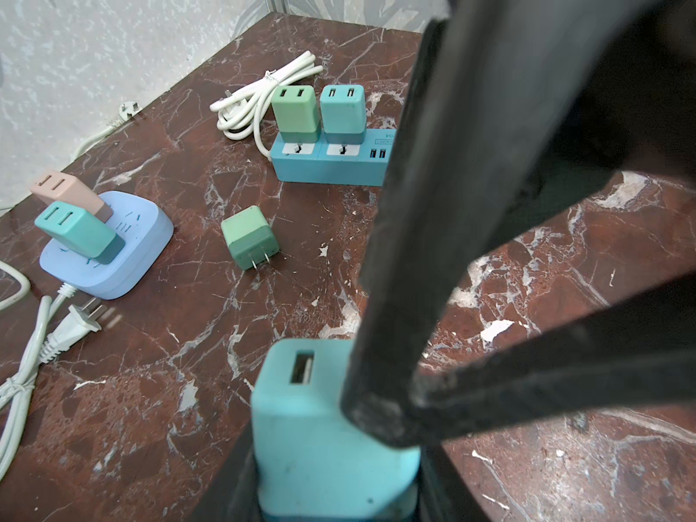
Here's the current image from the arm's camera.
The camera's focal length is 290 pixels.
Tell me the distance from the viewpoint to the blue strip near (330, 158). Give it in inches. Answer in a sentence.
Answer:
The blue strip near (330, 158) appears at a camera distance of 11.8 in.
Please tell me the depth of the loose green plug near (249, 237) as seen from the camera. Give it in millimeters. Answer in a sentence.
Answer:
In camera coordinates, the loose green plug near (249, 237) has a depth of 265 mm.
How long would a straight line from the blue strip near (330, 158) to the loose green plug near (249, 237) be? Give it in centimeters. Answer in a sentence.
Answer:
As the crow flies, the blue strip near (330, 158) to the loose green plug near (249, 237) is 11.2 cm.
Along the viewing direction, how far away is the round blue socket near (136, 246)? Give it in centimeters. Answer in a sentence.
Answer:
Relative to the camera, the round blue socket near (136, 246) sits at a depth of 27.1 cm.
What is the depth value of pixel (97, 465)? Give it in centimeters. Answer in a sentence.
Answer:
The estimated depth of pixel (97, 465) from the camera is 21.0 cm.
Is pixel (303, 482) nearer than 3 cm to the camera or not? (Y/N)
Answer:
N.
